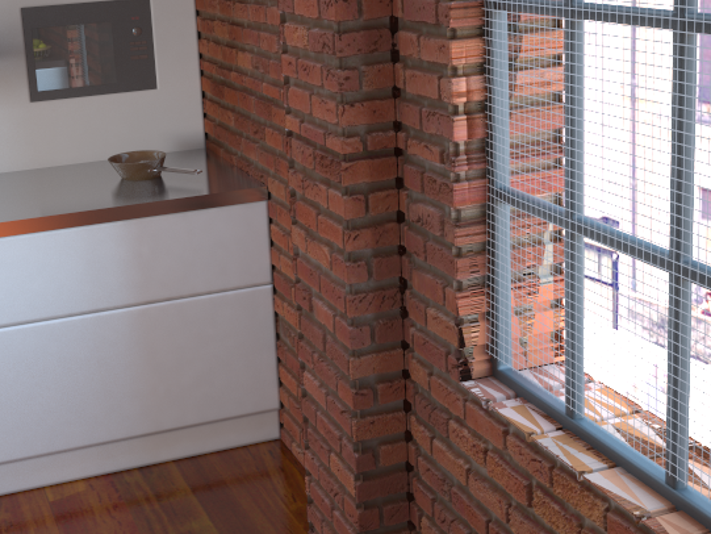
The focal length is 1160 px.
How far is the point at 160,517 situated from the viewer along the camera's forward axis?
3420mm

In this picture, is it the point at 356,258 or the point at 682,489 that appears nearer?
the point at 682,489

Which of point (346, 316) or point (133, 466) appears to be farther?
point (133, 466)

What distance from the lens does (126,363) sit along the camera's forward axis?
3592mm

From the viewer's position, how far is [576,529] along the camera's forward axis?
2.20 meters

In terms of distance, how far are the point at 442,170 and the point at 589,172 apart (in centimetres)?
479

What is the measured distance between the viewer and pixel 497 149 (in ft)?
7.70

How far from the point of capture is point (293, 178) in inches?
116

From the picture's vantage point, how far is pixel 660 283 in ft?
22.3

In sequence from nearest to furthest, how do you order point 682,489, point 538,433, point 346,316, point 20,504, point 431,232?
1. point 682,489
2. point 538,433
3. point 431,232
4. point 346,316
5. point 20,504

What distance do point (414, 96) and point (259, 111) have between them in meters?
1.12

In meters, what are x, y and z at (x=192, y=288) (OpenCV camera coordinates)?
(-0.51, 0.07, 3.61)

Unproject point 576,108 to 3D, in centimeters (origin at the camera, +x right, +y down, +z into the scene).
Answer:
(39, -28, 205)

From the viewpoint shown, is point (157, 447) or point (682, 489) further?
point (157, 447)

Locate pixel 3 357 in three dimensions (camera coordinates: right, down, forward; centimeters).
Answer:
(-106, 27, 343)

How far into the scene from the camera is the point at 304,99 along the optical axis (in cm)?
278

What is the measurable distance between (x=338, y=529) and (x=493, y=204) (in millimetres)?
1052

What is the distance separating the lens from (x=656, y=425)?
232cm

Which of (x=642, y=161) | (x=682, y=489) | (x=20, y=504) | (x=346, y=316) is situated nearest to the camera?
(x=682, y=489)

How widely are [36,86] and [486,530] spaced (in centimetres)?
231

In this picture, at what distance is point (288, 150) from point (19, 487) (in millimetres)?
1454

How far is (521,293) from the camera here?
2543 mm

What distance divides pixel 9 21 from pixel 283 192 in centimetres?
121
